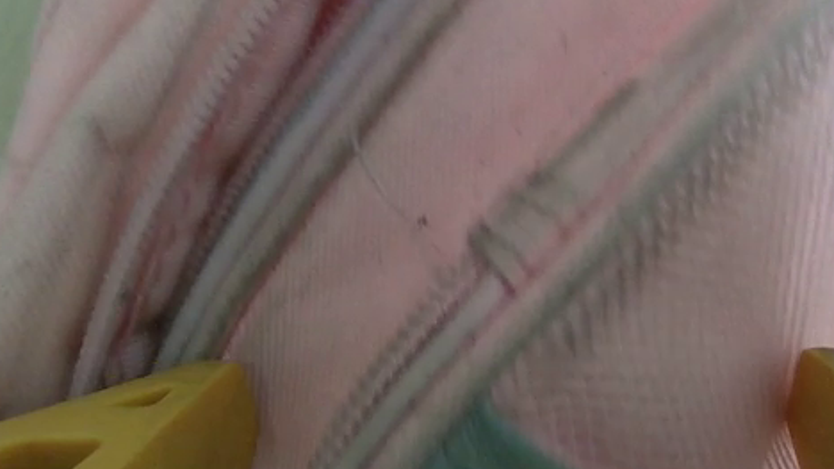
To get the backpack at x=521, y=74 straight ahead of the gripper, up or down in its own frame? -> Up.
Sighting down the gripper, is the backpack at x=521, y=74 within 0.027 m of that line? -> No.
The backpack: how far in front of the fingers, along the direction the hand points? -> Roughly 0.019 m.
